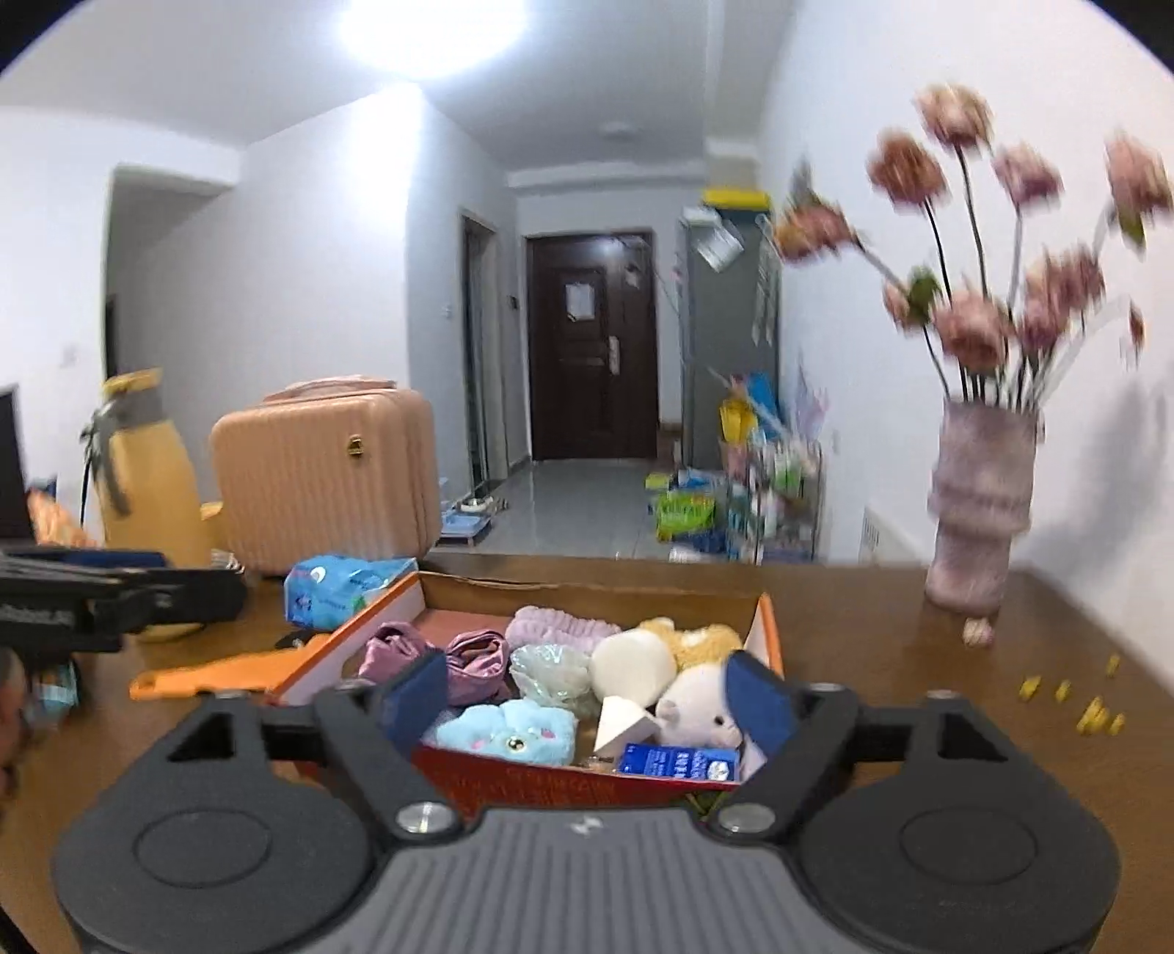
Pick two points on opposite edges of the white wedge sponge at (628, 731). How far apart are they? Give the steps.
Physical span ≈ 3.6 cm
Edge pixels: (598, 724), (650, 737)
Apparent span = √((650 - 598)² + (737 - 724)²) = 54 px
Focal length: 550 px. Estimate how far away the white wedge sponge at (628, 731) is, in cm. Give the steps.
Distance from the camera = focal length · physical span / apparent span = 550 · 3.6 / 54 = 36.7 cm
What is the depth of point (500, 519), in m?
3.412
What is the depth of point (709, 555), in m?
2.608
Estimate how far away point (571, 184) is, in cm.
405.1
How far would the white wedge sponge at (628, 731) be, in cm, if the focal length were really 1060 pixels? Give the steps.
Distance from the camera = focal length · physical span / apparent span = 1060 · 3.6 / 54 = 70.7 cm
